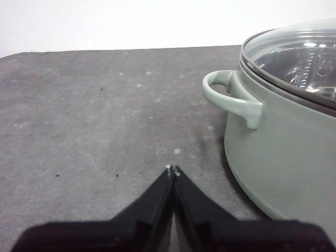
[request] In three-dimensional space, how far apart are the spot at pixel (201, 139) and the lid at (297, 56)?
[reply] About 6.3 inches
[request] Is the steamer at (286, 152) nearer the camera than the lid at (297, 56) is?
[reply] Yep
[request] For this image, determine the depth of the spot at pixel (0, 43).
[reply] About 28.4 inches
